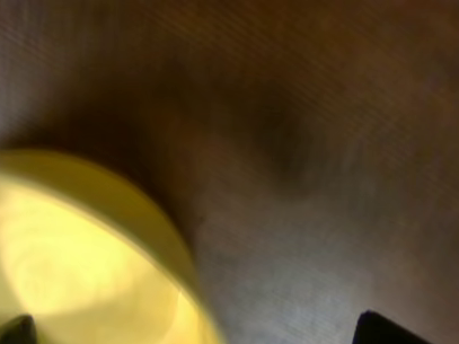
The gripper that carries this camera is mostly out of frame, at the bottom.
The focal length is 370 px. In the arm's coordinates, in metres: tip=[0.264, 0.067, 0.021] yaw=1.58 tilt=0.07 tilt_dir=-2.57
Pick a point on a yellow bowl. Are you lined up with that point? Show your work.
Yellow bowl: pixel (5, 236)
Where the gripper would land: (201, 264)
Error right in the picture ≈ -0.066 m
Error up in the picture ≈ 0.010 m
Picture right, in the arm's axes = (cos(yaw), sin(yaw)) = (cos(1.58), sin(1.58)) = (-0.009, 1.000)
Picture up, in the arm's axes = (-sin(yaw), cos(yaw)) = (-1.000, -0.009)
Move = error right * picture right + error up * picture up = -0.066 * (-0.009, 1.000) + 0.010 * (-1.000, -0.009) = (-0.009, -0.066) m
New position = tip + move = (0.264, 0.067) + (-0.009, -0.066) = (0.255, 0.001) m
Distance to move = sqrt((-0.009)^2 + (-0.066)^2) = 0.067 m
Lined up (within 0.02 m)? 0.067 >= 0.02, so no
